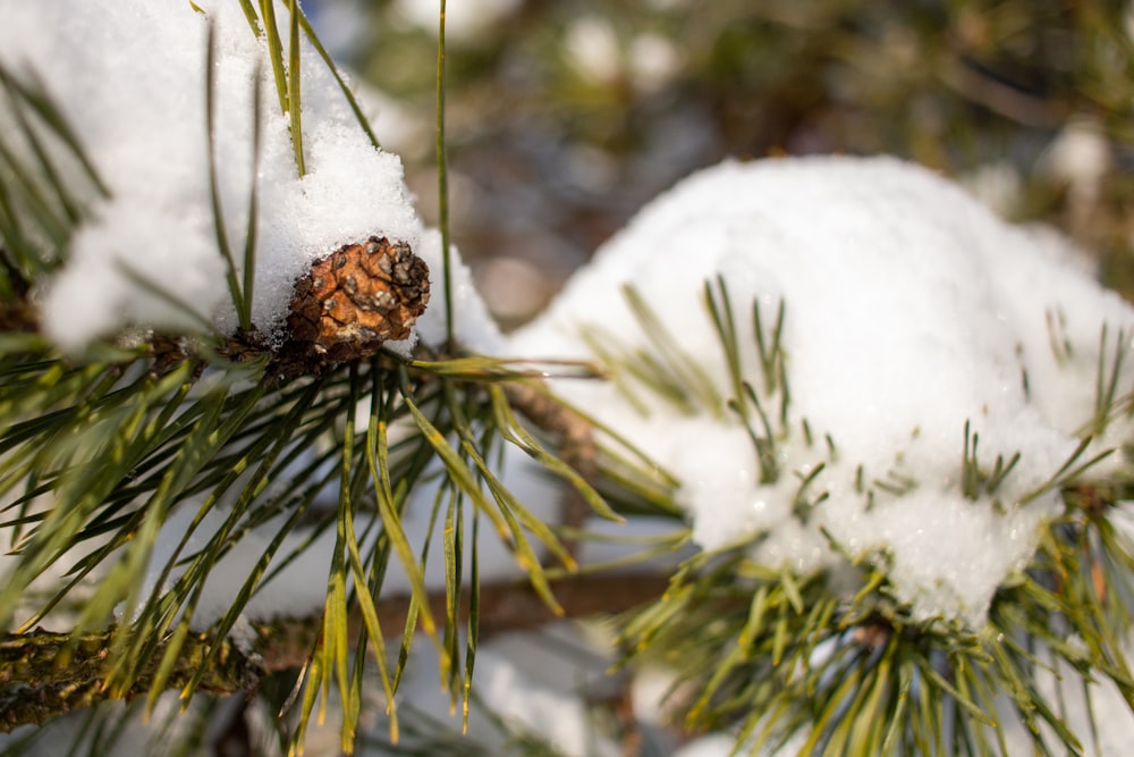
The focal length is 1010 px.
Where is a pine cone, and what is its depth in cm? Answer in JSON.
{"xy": [358, 300], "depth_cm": 20.6}
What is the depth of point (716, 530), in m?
0.281
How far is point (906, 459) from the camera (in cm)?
27.0
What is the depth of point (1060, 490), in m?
0.280
